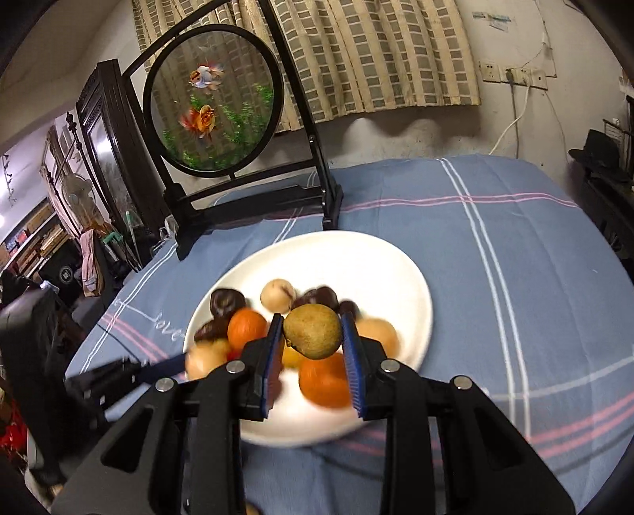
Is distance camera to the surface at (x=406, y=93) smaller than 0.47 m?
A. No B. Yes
A
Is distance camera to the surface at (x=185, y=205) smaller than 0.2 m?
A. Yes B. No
B
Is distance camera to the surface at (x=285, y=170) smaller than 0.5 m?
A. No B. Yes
B
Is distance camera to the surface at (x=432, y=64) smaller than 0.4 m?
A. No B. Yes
A
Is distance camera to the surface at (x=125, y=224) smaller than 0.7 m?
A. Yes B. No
B
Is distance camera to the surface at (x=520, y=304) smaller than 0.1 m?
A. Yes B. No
B
